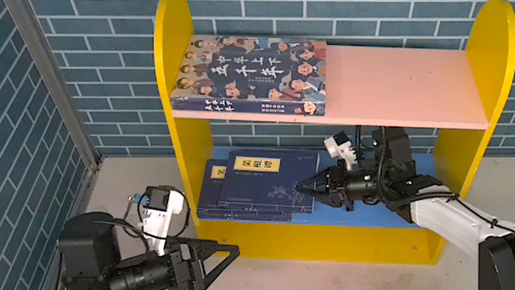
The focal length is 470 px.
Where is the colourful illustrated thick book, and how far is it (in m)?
(231, 74), 0.759 m
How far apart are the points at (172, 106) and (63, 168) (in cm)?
58.5
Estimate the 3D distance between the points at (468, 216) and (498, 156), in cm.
68.6
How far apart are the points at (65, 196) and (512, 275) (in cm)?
103.0
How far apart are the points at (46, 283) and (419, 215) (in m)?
0.84
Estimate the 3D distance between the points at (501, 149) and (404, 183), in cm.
62.4
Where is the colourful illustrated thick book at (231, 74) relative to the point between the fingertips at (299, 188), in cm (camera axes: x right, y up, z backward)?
-10.9, 17.8, 16.6
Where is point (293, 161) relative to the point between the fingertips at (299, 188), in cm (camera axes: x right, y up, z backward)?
-1.2, 5.5, -2.5
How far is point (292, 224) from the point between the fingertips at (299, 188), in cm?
7.4
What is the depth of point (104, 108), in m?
1.18
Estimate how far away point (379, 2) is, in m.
0.96
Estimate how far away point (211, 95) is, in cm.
72.0
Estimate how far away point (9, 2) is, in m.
0.93
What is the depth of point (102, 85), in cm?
112.1
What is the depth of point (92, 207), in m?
1.16
